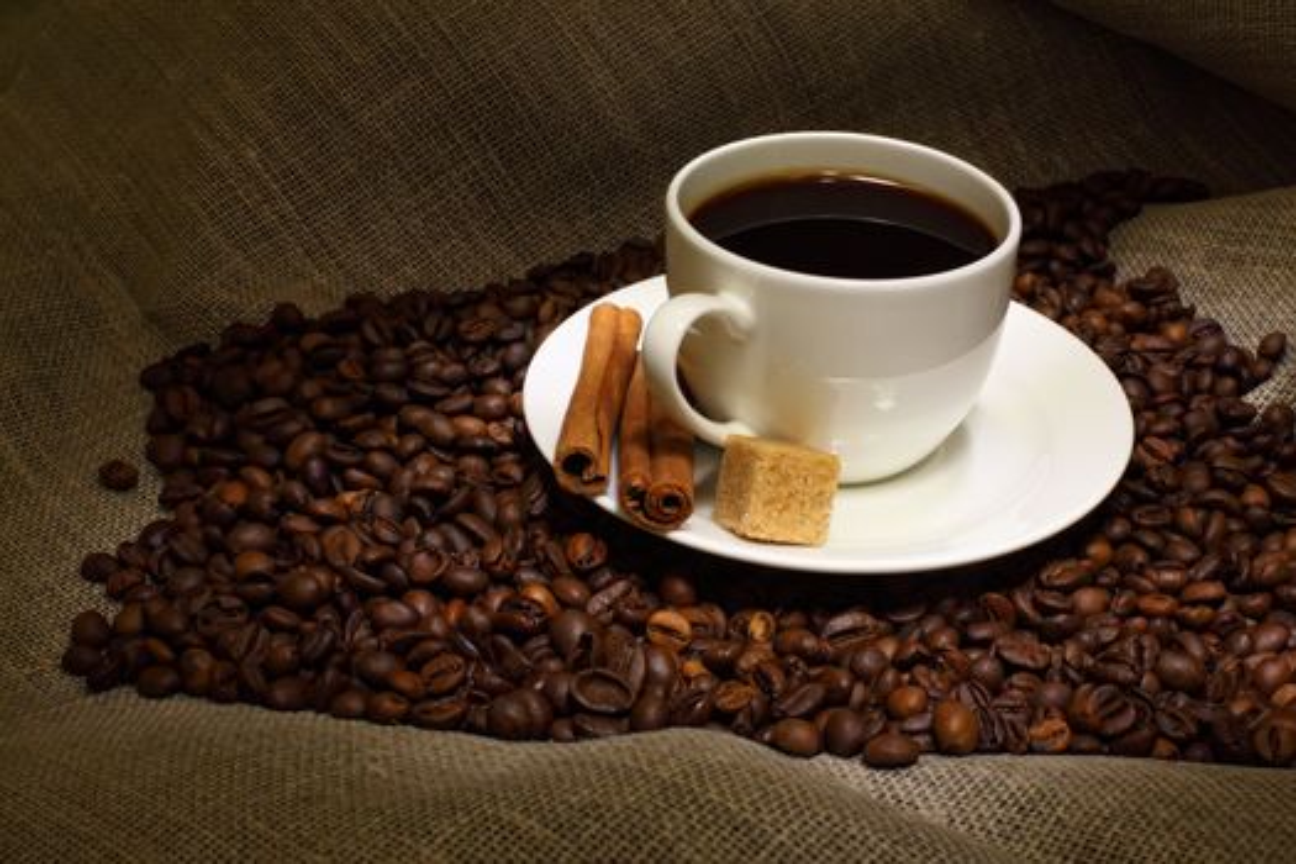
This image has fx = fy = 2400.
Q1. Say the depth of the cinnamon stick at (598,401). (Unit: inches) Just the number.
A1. 24.0

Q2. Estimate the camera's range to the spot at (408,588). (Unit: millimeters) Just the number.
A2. 597

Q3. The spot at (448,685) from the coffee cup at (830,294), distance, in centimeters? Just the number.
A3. 12.9

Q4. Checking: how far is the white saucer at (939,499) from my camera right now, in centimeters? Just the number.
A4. 60.3

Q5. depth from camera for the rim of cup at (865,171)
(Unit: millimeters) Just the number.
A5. 620

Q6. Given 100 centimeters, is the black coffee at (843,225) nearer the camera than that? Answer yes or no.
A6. Yes.

